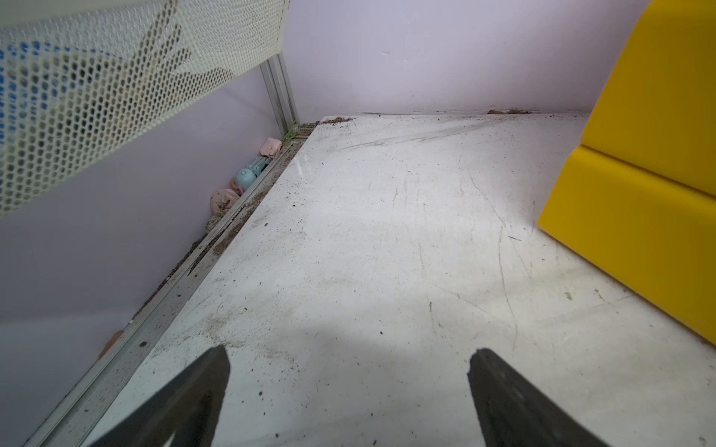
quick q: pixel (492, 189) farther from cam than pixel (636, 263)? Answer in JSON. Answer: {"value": true}
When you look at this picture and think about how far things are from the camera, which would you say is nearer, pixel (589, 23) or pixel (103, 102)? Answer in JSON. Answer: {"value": "pixel (103, 102)"}
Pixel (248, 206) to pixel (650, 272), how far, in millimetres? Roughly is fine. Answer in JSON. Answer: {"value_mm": 365}
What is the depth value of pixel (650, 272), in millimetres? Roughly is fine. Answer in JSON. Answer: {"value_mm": 156}
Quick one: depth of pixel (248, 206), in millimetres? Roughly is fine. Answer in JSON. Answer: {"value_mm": 325}
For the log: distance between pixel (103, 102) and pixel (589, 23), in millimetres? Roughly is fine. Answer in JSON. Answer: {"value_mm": 457}
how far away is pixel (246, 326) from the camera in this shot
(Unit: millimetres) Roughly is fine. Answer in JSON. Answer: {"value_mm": 198}
